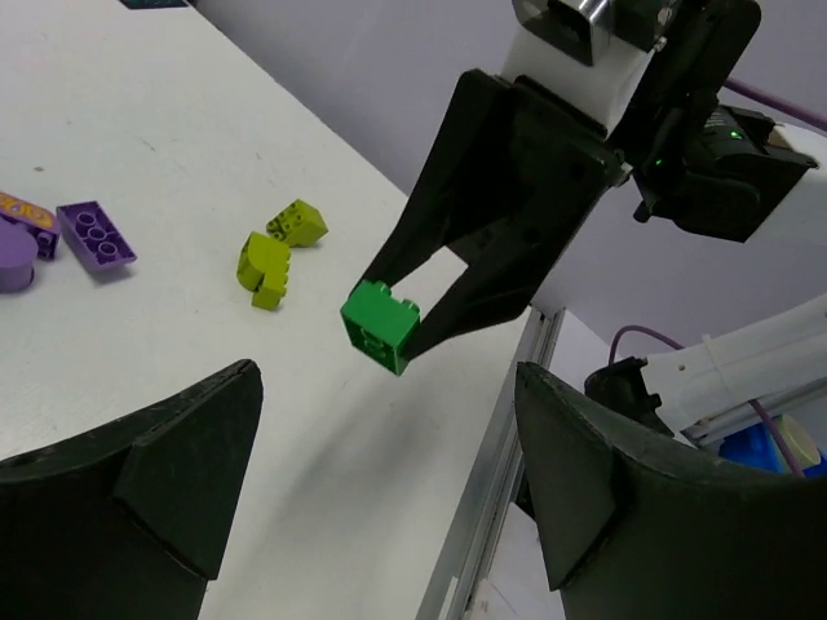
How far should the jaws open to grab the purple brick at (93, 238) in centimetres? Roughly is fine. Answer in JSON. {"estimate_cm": 4}
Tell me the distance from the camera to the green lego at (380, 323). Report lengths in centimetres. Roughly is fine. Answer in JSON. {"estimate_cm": 23}
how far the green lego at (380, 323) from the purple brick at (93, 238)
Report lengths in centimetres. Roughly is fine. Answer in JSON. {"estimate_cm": 30}
